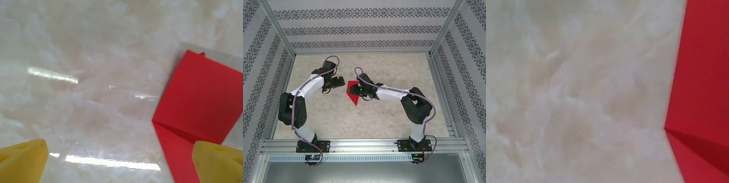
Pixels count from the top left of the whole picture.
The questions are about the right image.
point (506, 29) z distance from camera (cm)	28.6
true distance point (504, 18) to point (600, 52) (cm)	11.5
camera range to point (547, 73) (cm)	24.6
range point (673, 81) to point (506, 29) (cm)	16.4
